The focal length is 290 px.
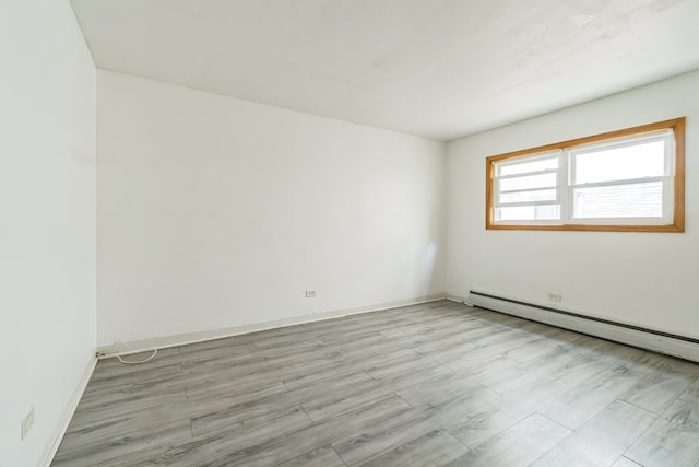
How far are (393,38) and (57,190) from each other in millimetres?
2513

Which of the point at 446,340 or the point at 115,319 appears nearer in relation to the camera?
the point at 115,319

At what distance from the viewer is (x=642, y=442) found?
5.72 feet

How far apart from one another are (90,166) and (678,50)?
5100mm

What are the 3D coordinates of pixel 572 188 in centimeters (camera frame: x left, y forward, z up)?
(-290, 377, 58)

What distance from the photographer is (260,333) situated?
3.47m

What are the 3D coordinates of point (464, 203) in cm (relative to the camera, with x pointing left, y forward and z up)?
(-201, 507, 51)

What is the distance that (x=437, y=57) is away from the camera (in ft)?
8.34

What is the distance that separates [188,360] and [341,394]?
1535mm

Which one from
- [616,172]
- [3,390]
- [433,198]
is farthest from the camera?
[433,198]

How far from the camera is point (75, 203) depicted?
2107 millimetres

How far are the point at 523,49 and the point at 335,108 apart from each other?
208 centimetres

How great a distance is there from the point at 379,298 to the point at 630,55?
150 inches

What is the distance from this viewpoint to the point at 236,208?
340 centimetres

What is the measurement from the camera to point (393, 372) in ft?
8.40

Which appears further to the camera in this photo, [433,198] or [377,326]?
[433,198]

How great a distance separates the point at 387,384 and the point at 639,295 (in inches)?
119

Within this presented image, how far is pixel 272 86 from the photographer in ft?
10.2

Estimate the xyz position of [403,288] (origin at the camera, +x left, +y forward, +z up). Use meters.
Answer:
(-0.90, 4.84, -0.91)

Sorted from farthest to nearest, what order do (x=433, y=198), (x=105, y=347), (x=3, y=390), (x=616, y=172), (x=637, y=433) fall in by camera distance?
(x=433, y=198) → (x=616, y=172) → (x=105, y=347) → (x=637, y=433) → (x=3, y=390)

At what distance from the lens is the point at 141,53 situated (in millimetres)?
2506

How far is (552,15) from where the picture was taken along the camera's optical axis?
2.02m

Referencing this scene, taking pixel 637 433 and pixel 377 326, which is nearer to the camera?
pixel 637 433
